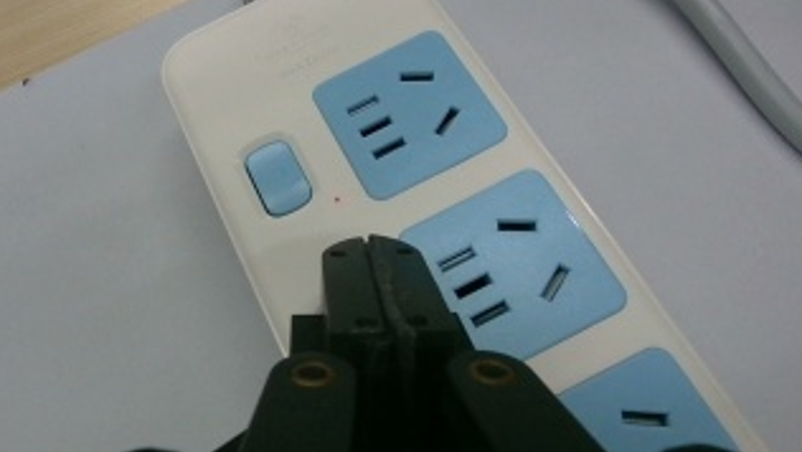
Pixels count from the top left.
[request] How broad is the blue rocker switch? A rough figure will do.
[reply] 11 mm
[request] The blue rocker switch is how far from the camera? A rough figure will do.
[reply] 125 mm
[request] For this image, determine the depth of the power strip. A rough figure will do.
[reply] 125 mm
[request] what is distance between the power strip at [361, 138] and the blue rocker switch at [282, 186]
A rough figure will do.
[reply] 21 mm
